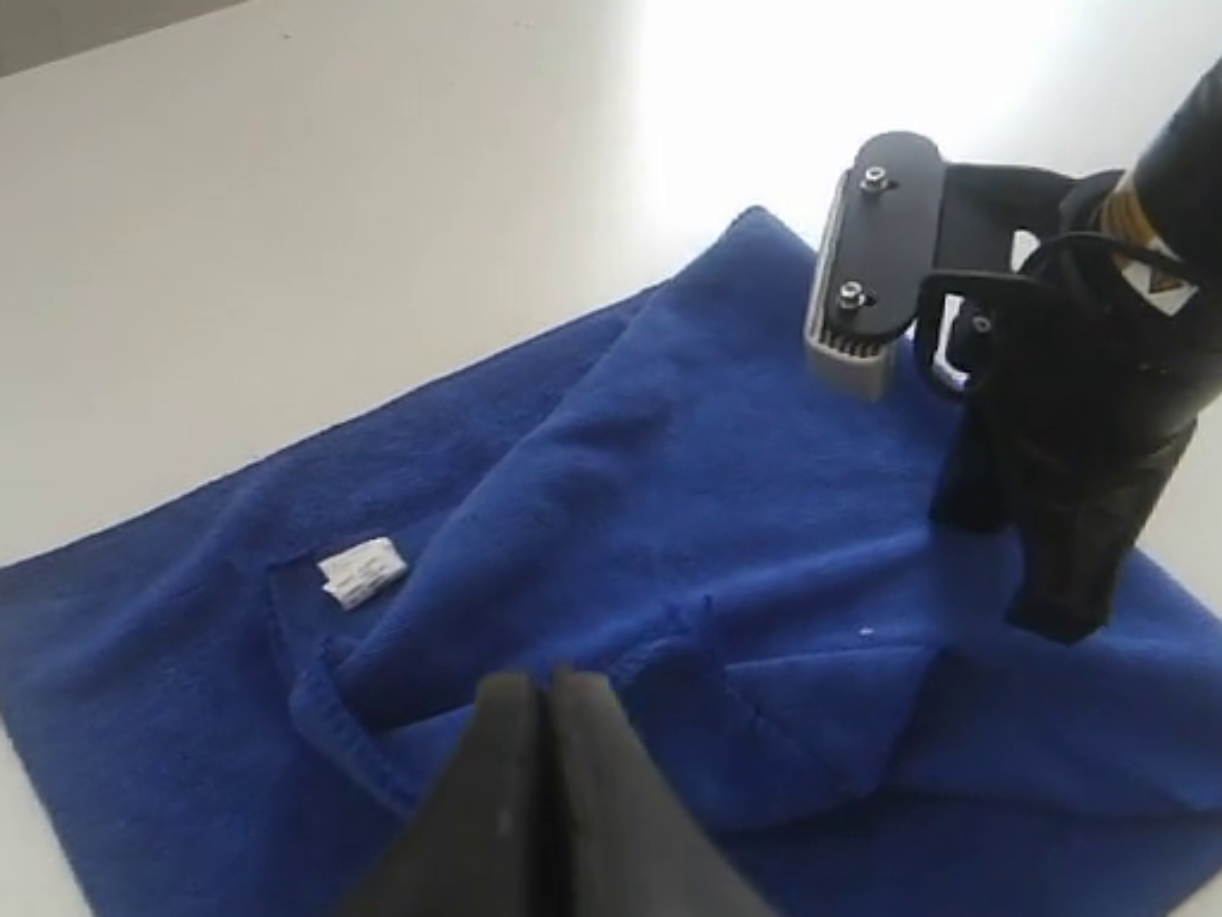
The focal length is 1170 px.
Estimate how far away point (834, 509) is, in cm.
42.3
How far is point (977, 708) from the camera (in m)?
0.374
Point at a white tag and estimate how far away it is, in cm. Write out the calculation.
Position in the image: (359, 571)
Endpoints: (326, 591), (396, 550)
Apparent size = sqrt((396 - 326)^2 + (591 - 550)^2) = 81 px
Real size: about 2.8 cm
Depth = focal length * real size / apparent size = 1170 * 2.8 / 81 = 40.4 cm
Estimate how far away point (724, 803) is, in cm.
34.9
